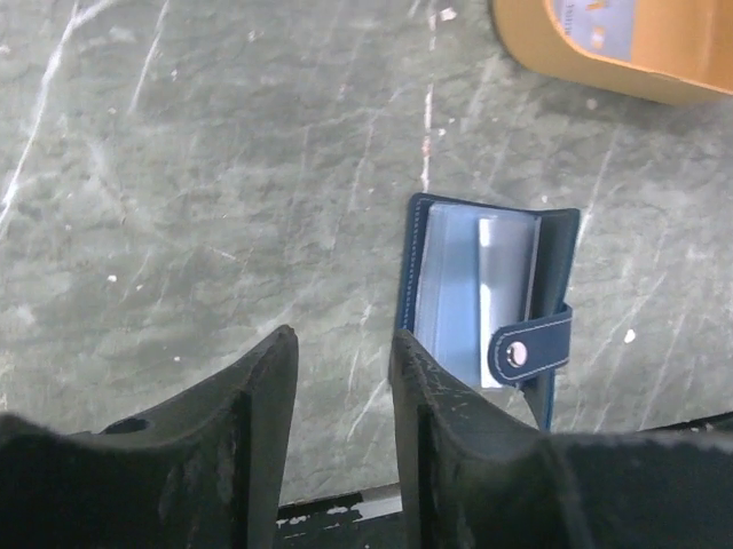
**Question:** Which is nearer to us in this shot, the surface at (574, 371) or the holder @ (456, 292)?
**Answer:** The holder @ (456, 292).

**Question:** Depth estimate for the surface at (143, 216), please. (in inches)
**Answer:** I'd estimate 8.2 inches.

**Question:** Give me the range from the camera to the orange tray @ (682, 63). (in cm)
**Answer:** I'd say 32.9 centimetres.

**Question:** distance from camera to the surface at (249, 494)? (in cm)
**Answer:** It's roughly 9.2 centimetres from the lens.

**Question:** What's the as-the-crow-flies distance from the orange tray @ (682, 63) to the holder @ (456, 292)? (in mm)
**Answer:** Estimated: 232 millimetres.

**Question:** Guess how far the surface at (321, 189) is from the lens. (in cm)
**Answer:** The surface at (321, 189) sits about 23.9 centimetres away.

